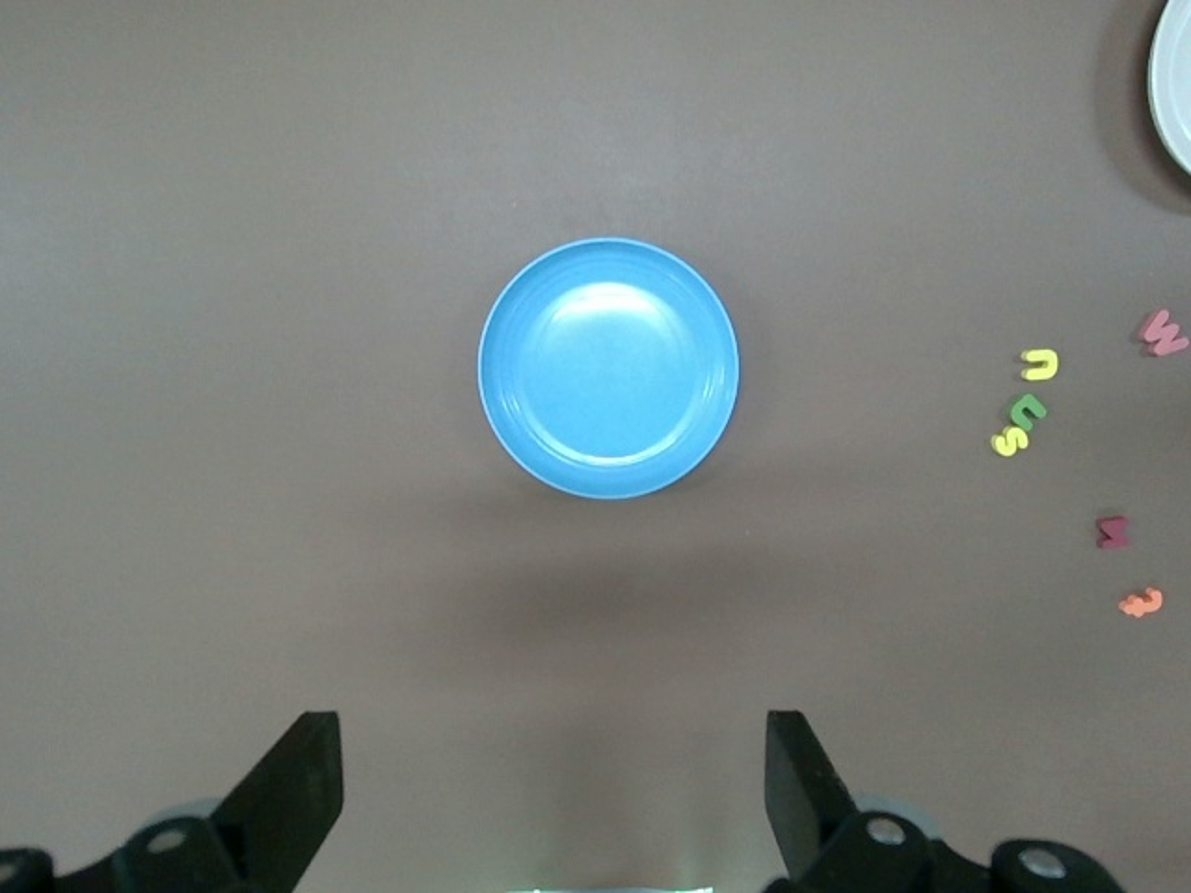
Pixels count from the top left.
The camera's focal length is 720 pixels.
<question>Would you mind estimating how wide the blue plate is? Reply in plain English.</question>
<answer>The blue plate is approximately 19.9 centimeters in width.</answer>
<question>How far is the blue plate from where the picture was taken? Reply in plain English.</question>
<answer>Measured from the camera, the blue plate is 56.5 centimeters away.</answer>
